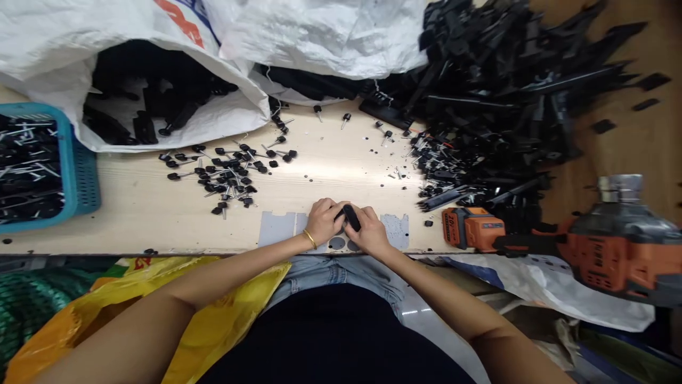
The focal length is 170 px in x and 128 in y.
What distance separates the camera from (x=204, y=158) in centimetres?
33.7

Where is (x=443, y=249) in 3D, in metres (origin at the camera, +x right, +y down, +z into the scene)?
(0.240, 0.165, 0.383)

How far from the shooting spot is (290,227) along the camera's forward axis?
34.7 centimetres

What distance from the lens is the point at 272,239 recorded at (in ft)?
1.121

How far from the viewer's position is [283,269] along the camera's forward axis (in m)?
0.323

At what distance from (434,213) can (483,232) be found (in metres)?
0.097

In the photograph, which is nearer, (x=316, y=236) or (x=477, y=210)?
(x=316, y=236)

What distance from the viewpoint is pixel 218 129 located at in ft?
1.038

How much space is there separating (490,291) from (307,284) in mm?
744

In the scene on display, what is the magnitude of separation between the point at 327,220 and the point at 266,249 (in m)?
0.121

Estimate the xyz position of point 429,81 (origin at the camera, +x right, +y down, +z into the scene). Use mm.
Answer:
(171, -283, 318)

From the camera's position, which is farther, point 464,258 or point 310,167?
point 464,258

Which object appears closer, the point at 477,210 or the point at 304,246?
the point at 304,246

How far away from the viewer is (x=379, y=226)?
30.2 centimetres

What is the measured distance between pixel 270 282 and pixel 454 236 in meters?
0.398

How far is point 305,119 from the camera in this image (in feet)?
1.211

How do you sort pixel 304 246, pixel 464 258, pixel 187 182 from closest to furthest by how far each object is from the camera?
1. pixel 304 246
2. pixel 187 182
3. pixel 464 258

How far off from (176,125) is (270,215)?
0.283 m

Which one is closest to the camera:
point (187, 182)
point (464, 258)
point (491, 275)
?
point (187, 182)

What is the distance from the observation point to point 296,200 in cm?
35.4

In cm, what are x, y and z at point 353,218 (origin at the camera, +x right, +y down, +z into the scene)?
(2.7, 6.2, 32.5)

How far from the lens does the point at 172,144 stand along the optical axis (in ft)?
1.027

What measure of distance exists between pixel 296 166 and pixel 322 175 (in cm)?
6.2
